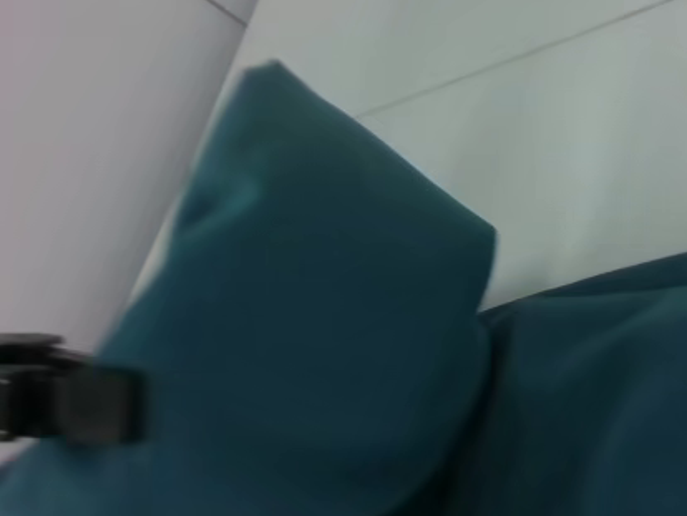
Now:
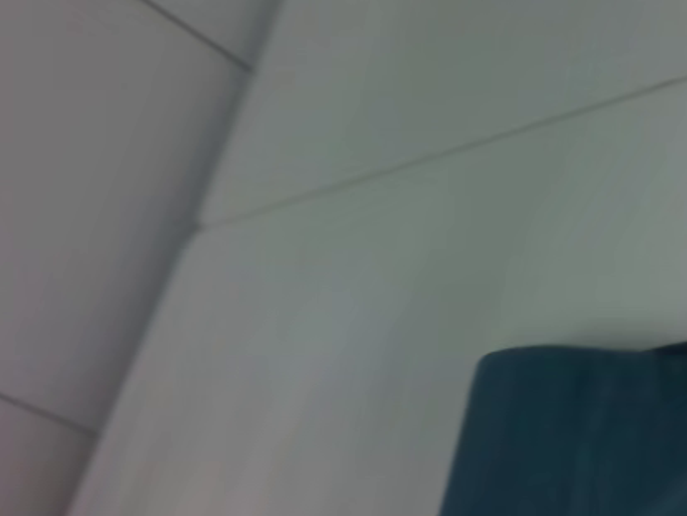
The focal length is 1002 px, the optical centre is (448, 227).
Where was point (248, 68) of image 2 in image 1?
[243, 23]
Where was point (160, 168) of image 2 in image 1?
[163, 123]
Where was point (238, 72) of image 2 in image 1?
[234, 25]
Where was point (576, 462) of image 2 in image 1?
[552, 361]
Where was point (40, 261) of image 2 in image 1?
[48, 212]
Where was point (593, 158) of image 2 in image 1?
[573, 86]
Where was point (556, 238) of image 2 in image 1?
[538, 162]
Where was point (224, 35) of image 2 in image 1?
out of view
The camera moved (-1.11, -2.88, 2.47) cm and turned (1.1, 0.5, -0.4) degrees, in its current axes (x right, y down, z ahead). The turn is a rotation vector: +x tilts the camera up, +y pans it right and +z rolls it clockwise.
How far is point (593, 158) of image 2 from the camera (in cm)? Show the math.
Match in image 1: (573, 86)
Lens distortion: small
With the camera's turn undone = (573, 86) rotated by (-1.1, -0.5, 0.4) degrees = (565, 107)
Parallax in y = 107 - 158 = -51 px
Pixels from centre = 107 - 227 = -120 px
Depth = (focal length × move down - pixels from centre × move ahead) / parallax = (1002 × (-2.88) - (-120) × 2.47) / (-51) = (-2885.76 - (-296.4)) / (-51) = -2589.36 / (-51) = 50.8 cm
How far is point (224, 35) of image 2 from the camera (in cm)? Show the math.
Match in image 1: out of view, so can't triangulate
Estimated depth ≈ 105.6 cm
